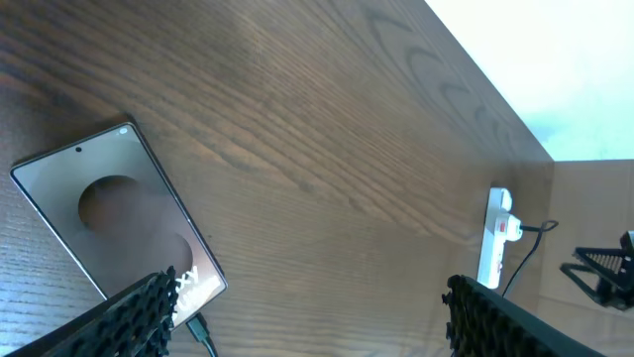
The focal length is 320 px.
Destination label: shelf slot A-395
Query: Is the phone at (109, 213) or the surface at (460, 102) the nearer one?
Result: Should be the phone at (109, 213).
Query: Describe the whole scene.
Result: A phone with a shiny, reflective screen lies on a brown wood-grain surface at the left, with a dark cable by its lower end. Black ridged gripper fingers reach in from the bottom edge. At the right there is a white power strip with a black cord, and a bright pale area fills the upper right corner.
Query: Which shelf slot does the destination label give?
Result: The label gives shelf slot A-395.
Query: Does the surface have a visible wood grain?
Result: Yes, it does.
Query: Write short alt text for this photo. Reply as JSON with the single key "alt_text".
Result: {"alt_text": "A phone lying on a brown wooden surface near black gripper fingers, with a white power strip farther away."}
